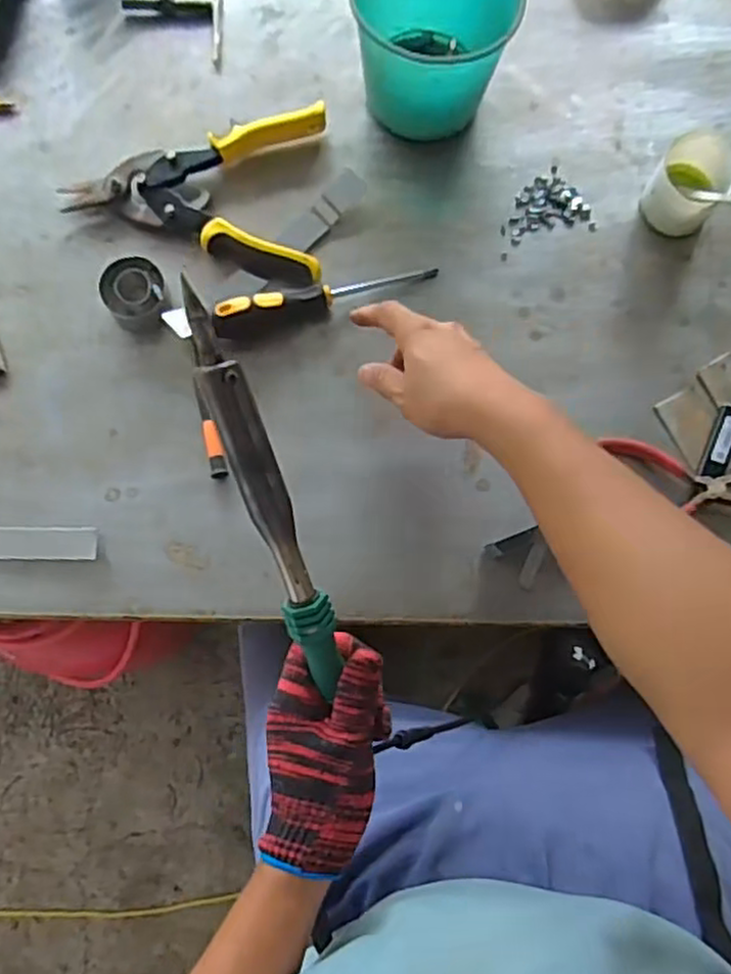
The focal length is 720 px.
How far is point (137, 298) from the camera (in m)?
0.60
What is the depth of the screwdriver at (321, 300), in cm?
62.1
